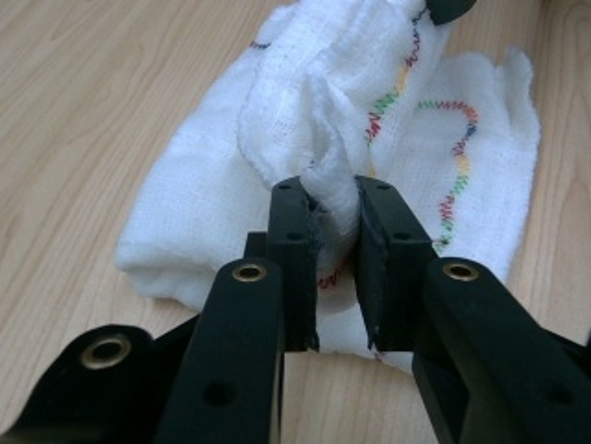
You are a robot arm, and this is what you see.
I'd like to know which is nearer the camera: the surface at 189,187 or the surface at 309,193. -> the surface at 309,193
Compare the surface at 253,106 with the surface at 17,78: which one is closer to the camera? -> the surface at 253,106
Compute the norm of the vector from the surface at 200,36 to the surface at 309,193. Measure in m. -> approximately 0.186 m
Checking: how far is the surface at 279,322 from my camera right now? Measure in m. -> approximately 0.063 m
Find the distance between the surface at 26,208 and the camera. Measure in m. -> approximately 0.188 m
